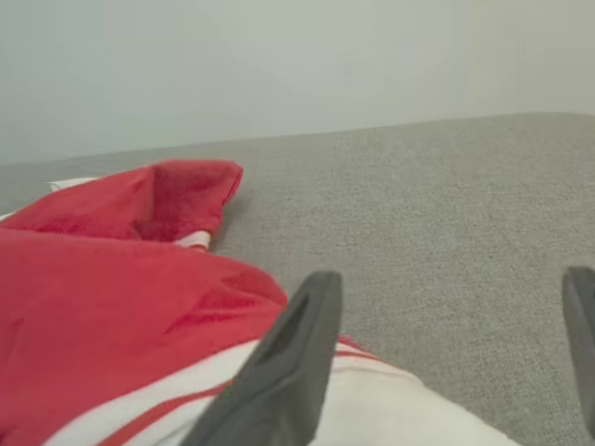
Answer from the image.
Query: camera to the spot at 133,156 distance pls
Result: I'd estimate 467 mm.
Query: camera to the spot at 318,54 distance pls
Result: I'd estimate 590 mm.
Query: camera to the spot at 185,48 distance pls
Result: I'd estimate 596 mm.
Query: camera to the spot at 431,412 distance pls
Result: I'd estimate 147 mm.
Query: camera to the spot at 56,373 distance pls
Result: I'd estimate 191 mm.
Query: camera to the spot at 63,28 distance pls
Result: I'd estimate 593 mm.
